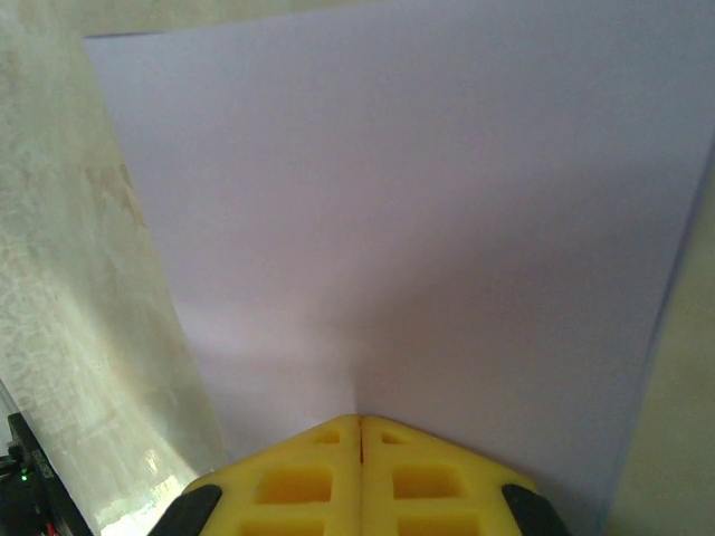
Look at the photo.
what depth is the spot at pixel (324, 54) at
[centimeters] Number only.
Answer: 7.9
Estimate the distance from the camera to the spot at pixel (177, 283). [centimeters] Number only.
Answer: 14.0
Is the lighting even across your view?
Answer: No, it's dim and shadowy, with bright glare at the lower left.
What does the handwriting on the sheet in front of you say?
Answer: Nothing; the sheet is blank.
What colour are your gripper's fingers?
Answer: Yellow, with black parts at the sides.
What's the depth to the sheet at (425, 213) in centimeters? Number only.
Answer: 7.2
